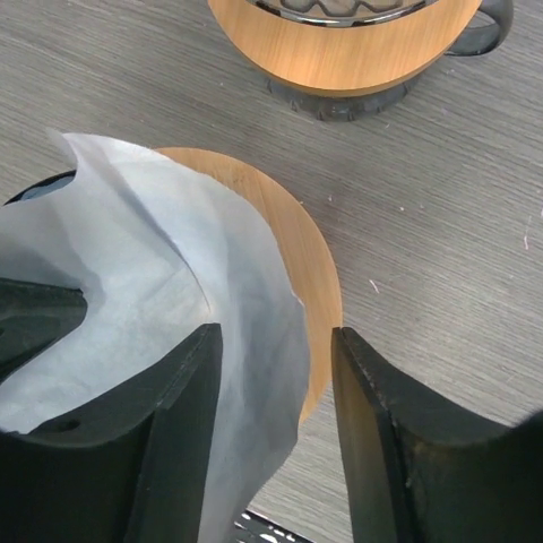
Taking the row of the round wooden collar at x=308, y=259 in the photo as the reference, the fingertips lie below it.
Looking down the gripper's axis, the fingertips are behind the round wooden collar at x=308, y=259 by 3.3 cm.
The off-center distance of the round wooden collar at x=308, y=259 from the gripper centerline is 1.2 cm to the right.
